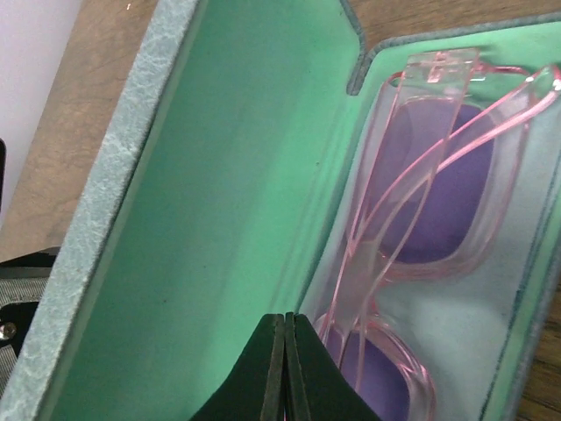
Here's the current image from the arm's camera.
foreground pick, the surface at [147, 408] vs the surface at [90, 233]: The surface at [90, 233].
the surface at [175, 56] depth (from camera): 0.07 m.
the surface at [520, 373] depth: 0.08 m.
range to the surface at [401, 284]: 0.11 m.
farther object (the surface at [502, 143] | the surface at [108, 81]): The surface at [108, 81].
